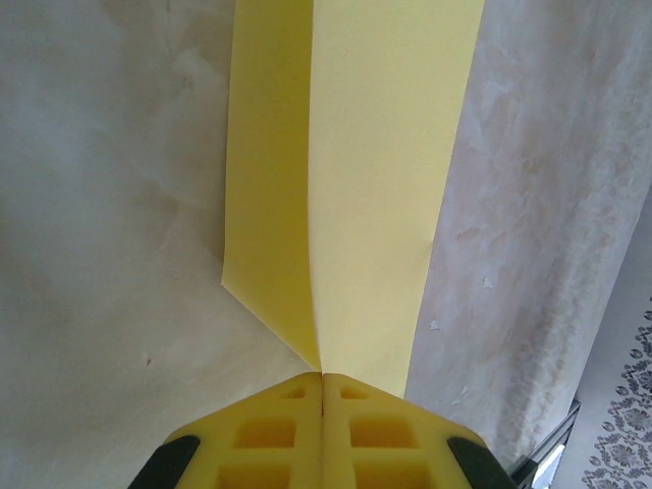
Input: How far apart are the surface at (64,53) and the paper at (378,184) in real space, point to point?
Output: about 0.080m
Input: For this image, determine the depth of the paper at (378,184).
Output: about 0.117m
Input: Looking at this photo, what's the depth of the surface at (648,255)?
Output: about 0.566m
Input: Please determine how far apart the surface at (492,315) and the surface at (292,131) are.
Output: about 0.208m
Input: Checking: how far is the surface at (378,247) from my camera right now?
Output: about 0.128m
